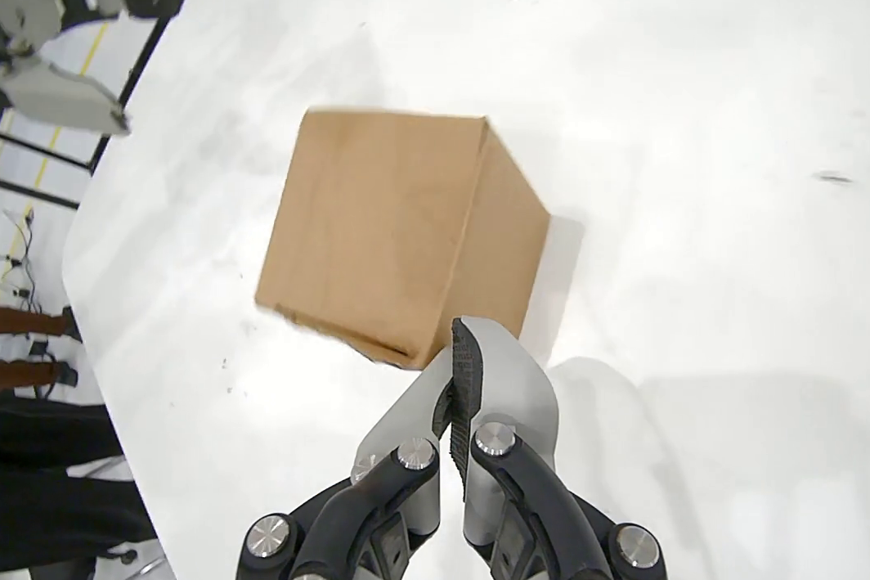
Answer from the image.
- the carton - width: 0.109 m
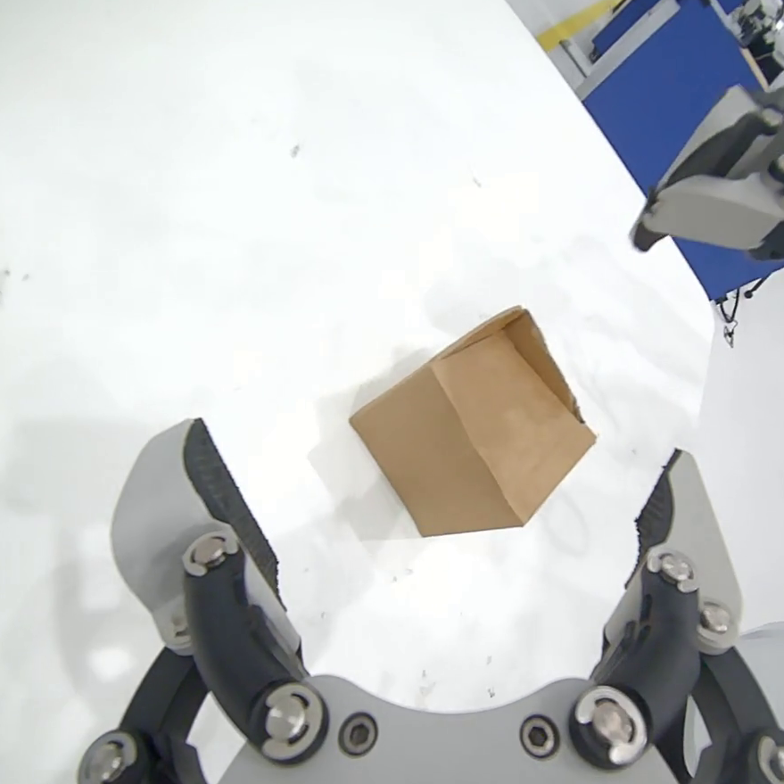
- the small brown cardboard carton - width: 0.108 m
